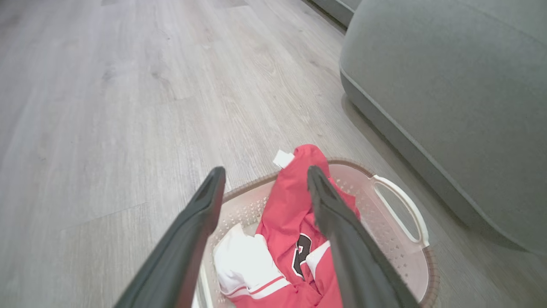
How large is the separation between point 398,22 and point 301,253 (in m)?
0.439

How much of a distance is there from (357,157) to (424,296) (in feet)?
1.120

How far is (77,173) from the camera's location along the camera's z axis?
19.54 inches

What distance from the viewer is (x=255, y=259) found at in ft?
0.986

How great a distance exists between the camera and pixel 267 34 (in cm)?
89.5

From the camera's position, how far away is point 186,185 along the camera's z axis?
0.485 metres

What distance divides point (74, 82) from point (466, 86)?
1.067m

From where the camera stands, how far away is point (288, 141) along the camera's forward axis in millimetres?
565

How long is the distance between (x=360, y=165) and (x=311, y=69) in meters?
0.515

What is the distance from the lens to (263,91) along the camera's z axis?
67.9cm

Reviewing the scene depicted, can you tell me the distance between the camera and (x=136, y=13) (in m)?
1.006

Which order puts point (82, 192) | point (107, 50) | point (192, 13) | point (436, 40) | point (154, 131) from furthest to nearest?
point (192, 13) > point (107, 50) > point (154, 131) > point (82, 192) > point (436, 40)

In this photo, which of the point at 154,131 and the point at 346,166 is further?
the point at 154,131

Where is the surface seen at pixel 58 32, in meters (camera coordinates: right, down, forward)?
(-0.985, -0.528, 0.905)

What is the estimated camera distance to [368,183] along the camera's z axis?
1.112 feet

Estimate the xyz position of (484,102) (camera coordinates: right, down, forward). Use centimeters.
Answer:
(31.2, -6.3, 28.9)

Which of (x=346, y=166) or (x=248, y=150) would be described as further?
(x=248, y=150)

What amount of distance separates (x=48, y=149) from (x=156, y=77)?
14.42 inches

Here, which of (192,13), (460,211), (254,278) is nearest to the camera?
(254,278)

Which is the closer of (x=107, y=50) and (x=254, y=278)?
(x=254, y=278)

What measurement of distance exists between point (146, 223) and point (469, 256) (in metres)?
0.676

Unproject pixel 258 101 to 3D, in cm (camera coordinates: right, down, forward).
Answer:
(-4.0, -14.0, 65.2)

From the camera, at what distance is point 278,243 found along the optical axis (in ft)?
1.051
